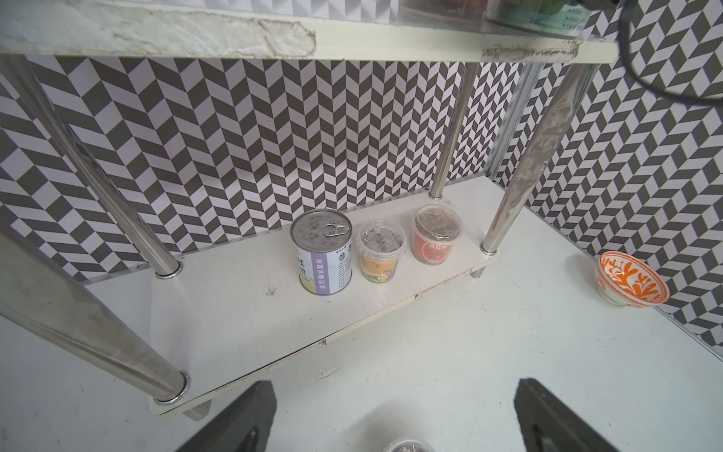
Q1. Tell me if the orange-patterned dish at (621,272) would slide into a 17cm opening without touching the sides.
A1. Yep

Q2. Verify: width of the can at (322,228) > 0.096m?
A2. Nope

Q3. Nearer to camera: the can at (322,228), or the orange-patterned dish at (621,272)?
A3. The closer one is the can.

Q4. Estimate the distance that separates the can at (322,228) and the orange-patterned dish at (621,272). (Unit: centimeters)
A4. Straight line: 58.2cm.

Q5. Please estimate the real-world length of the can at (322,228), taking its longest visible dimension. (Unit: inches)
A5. 4.2in, roughly.

